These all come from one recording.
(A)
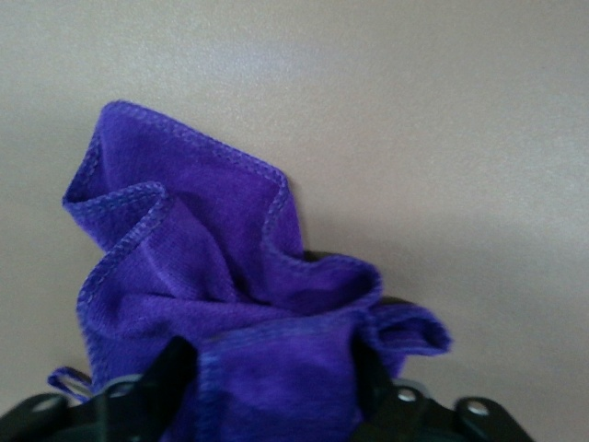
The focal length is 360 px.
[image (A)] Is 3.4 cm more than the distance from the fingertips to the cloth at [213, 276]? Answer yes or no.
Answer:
no
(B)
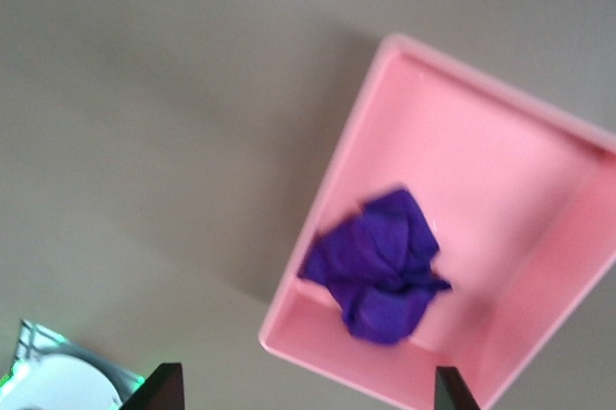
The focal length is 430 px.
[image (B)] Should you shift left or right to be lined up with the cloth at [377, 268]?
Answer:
right
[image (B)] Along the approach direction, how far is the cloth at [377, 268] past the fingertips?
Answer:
roughly 30.8 cm
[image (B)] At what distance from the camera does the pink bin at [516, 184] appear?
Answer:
roughly 43.9 cm
